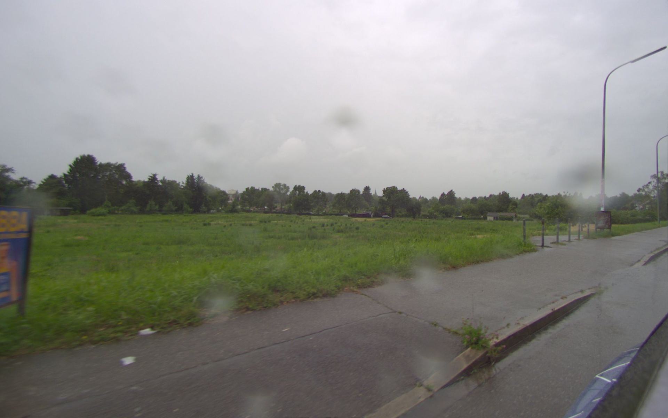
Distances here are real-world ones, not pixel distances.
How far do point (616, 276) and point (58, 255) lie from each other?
29.4 metres

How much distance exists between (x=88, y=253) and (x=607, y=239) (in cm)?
3015

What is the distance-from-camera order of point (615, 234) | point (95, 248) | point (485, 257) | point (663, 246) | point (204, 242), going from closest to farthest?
point (485, 257), point (663, 246), point (615, 234), point (95, 248), point (204, 242)

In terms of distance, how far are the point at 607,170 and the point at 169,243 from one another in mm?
33951

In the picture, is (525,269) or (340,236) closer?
(525,269)

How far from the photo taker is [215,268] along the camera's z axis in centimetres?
1904

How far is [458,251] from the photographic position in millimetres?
8623

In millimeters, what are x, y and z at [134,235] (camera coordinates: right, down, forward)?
(-23671, 3520, 41911)

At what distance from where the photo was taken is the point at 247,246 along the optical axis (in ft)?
98.2

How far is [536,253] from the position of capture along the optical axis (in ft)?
33.6

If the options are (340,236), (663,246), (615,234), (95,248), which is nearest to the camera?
(663,246)

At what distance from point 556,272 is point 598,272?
1.38m

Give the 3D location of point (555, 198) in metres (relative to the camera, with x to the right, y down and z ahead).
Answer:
(35.97, -0.94, 54.91)

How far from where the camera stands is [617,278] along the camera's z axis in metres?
7.42

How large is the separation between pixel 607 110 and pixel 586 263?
523 inches

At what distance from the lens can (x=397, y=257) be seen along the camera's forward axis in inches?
279

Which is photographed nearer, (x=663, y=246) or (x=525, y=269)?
(x=525, y=269)

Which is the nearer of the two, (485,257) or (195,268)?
(485,257)

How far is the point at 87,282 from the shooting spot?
15274mm

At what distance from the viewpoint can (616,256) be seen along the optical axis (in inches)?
407

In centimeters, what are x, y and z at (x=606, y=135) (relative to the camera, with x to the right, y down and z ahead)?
(1443, -347, 1802)

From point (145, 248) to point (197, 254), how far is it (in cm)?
551

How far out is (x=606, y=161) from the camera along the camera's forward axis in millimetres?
17981
